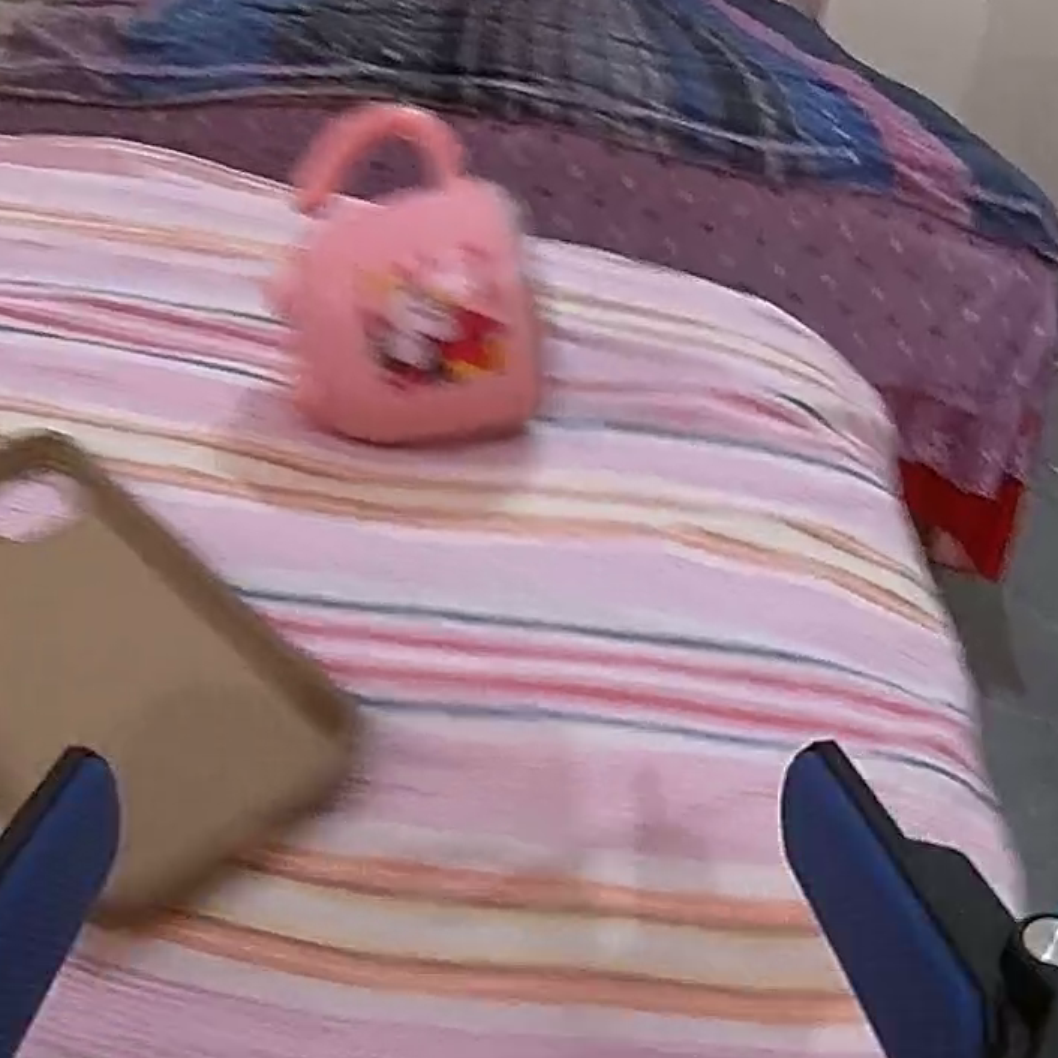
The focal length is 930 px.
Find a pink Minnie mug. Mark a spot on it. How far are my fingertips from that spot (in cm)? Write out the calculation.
Where the fingertips would meet: at (452, 746), depth ≈ 12.9 cm
Pink Minnie mug: at (405, 295), depth ≈ 24.9 cm
Ahead = object depth - fingertip depth = 24.9 - 12.9 = 12.0 cm
Right of the fingertips ≈ -1.2 cm
Down from the fingertips ≈ -9.0 cm
Distance = √(ahead² + right² + down²) = √(12.0² + (-1.2)² + (-9.0)²) = 15.0 cm
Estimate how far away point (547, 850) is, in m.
0.174
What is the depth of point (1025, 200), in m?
0.753
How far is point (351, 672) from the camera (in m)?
0.207
